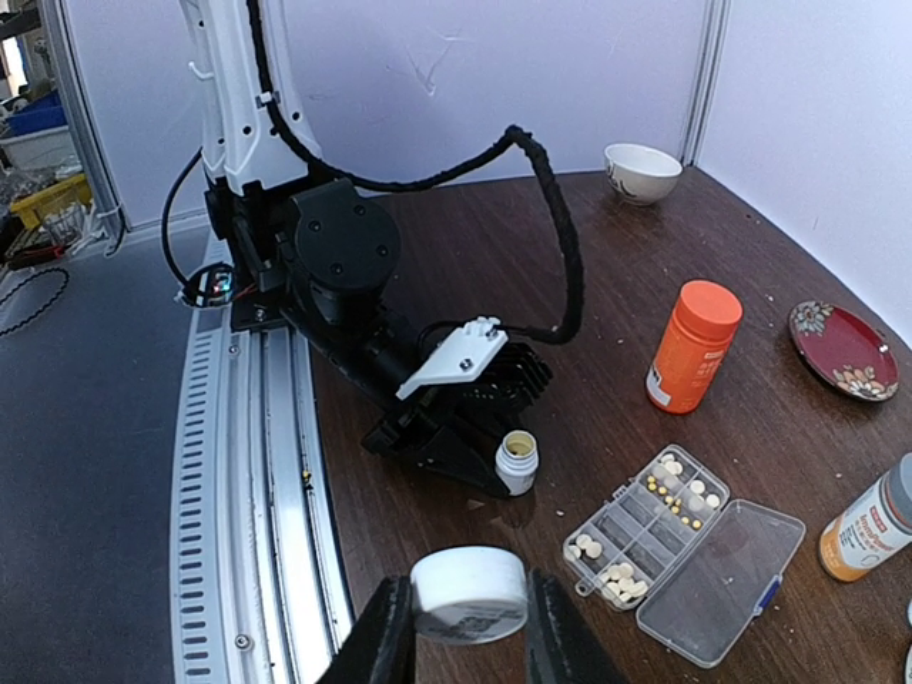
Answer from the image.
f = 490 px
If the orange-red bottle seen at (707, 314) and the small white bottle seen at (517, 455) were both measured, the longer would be the orange-red bottle.
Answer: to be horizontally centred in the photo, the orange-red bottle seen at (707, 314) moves left.
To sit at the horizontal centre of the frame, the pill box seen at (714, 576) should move left.
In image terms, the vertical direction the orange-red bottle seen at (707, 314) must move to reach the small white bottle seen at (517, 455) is down.
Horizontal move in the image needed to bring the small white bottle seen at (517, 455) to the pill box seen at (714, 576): right.
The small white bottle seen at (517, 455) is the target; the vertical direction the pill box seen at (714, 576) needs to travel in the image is up.
